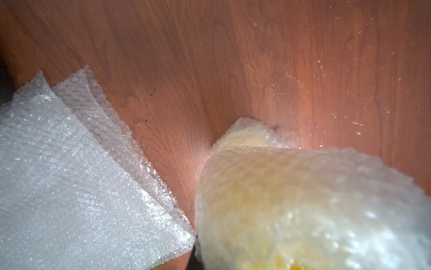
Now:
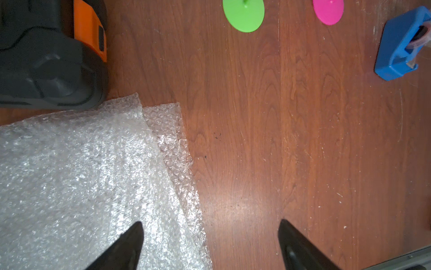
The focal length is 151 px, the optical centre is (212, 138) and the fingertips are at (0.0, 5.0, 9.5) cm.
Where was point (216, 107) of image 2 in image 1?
[137, 54]
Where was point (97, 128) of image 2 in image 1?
[14, 123]
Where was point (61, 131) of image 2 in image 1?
out of view
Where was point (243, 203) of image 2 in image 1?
[208, 161]
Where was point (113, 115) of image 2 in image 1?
[20, 105]
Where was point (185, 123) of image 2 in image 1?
[108, 88]
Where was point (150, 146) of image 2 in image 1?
[74, 125]
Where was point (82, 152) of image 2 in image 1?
[19, 148]
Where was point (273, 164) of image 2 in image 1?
[238, 107]
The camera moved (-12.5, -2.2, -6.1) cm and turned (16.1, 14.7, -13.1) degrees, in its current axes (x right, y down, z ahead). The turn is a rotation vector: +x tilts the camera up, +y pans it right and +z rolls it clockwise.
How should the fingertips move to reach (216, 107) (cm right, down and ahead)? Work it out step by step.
Same point in image 1: (137, 54)
Lens distortion: small
Corrected for the turn = (137, 54) rotated by (-16.1, -14.7, 13.1) degrees = (114, 76)
Parallax in x = 114 - 216 = -102 px
Pixels from centre = 114 - 212 = -98 px
Depth = (focal length * move right - pixels from centre * move ahead) / parallax = (151 * (-12.5) - (-98) * (-6.1)) / (-102) = (-1887.5 - 597.8) / (-102) = -2485.3 / (-102) = 24.4 cm
Right of the camera ≈ 0.7 cm
Down from the camera ≈ -4.6 cm
Offset = (right, down, depth) - fingertips = (0.7, -4.6, 24.4) - (0.0, 5.0, 9.5) = (0.7, -9.6, 14.9) cm
Between the fingers? no
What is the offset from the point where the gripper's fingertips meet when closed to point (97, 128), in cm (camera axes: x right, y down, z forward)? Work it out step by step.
Same point in image 1: (14, 123)
Lens distortion: small
Corrected for the turn = (14, 123) rotated by (-16.1, -14.7, 13.1) degrees = (-123, 96)
Parallax in x = -123 - 97 = -220 px
Pixels from centre = -123 - 212 = -335 px
Depth = (focal length * move right - pixels from centre * move ahead) / parallax = (151 * (-12.5) - (-335) * (-6.1)) / (-220) = (-1887.5 - 2043.5) / (-220) = -3931 / (-220) = 17.9 cm
Right of the camera = (x - centre x) * depth / focal length = (97 - 212) * 17.9 / 151 = -13.6 cm
Down from the camera = (y - centre y) * depth / focal length = (128 - 138) * 17.9 / 151 = -1.2 cm
Offset = (right, down, depth) - fingertips = (-13.6, -1.2, 17.9) - (0.0, 5.0, 9.5) = (-13.6, -6.2, 8.4) cm
Between the fingers? no
